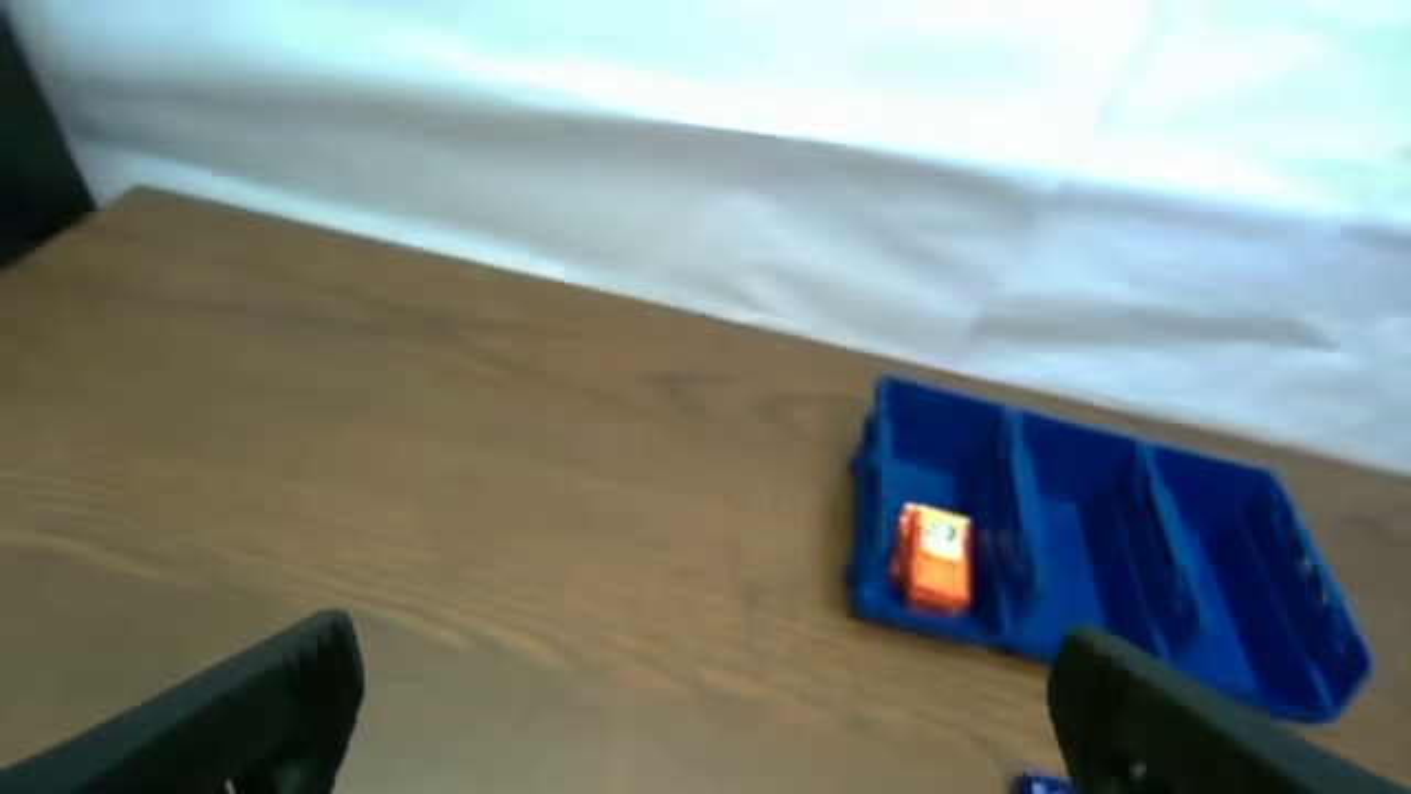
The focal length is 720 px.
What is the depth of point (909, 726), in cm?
42.2
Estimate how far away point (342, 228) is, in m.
0.662
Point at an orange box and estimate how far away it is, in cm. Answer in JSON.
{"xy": [929, 559], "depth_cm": 45.5}
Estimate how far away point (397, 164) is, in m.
0.606
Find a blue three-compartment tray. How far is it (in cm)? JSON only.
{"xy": [1143, 541], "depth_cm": 47.4}
